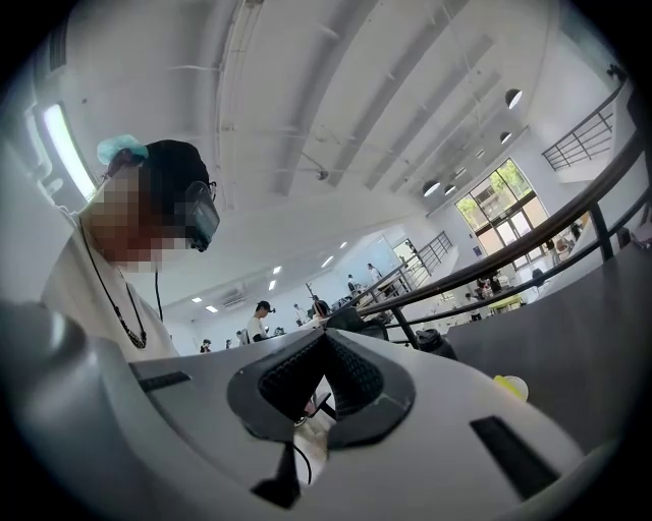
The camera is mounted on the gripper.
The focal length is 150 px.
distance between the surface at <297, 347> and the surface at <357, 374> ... 1.5 inches
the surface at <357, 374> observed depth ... 3.0 inches
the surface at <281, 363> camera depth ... 2.8 inches
